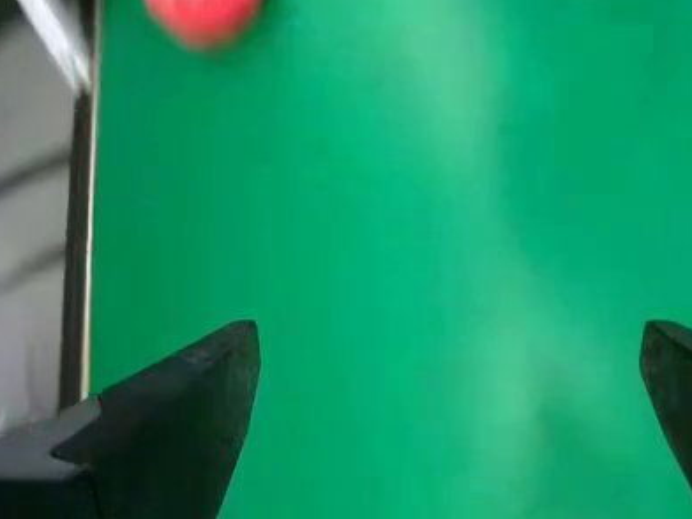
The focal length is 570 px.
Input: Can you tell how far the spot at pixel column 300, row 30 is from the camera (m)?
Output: 0.396
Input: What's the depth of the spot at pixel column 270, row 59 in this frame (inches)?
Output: 15.8
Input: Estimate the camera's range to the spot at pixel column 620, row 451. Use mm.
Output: 231
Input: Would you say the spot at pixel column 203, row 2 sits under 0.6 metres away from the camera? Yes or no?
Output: Yes
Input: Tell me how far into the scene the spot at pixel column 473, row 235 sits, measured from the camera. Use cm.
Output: 29.1
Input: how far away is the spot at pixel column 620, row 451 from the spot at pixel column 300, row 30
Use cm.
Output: 32.2
